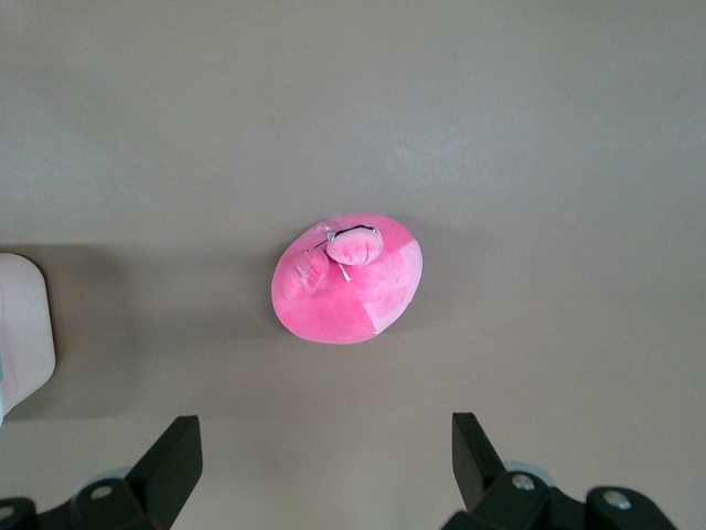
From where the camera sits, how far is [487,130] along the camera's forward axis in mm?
561

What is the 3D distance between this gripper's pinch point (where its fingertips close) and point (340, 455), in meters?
0.527

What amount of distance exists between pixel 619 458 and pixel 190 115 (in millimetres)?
795

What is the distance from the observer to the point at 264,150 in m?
0.563

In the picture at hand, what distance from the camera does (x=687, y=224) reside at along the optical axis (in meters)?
0.584

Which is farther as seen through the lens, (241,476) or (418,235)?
(241,476)

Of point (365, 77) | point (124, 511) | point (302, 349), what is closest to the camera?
point (124, 511)

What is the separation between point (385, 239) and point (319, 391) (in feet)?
0.928

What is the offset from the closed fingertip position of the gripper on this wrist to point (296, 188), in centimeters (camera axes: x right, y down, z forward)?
(-6.9, -16.5, 40.8)

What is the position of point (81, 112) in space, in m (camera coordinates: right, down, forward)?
(-0.358, -0.202, 0.552)

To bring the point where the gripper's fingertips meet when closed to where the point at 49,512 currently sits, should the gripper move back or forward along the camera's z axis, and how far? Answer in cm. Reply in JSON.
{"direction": "back", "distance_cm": 6.3}

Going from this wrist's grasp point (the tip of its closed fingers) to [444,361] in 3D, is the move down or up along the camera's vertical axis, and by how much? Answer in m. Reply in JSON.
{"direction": "down", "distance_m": 0.077}

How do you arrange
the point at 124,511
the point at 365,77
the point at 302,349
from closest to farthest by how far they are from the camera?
the point at 124,511, the point at 365,77, the point at 302,349

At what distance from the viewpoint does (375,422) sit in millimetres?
632

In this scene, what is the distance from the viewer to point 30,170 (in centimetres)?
56.3

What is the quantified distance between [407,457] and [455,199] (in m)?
0.389

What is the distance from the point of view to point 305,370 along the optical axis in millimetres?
616

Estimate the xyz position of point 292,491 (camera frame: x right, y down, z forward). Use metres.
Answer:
(-0.096, 0.345, 0.650)

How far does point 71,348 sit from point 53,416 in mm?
113

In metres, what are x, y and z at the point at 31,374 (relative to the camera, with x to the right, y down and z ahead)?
(-0.408, 0.136, 0.531)

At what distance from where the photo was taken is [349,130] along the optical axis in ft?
1.835

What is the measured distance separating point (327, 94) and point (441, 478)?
58.1cm

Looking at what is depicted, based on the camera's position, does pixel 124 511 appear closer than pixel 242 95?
Yes

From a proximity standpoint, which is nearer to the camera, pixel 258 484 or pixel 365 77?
pixel 365 77

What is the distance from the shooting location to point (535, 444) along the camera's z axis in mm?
640

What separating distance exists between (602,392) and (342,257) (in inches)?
18.63

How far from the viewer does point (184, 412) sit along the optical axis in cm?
62.6
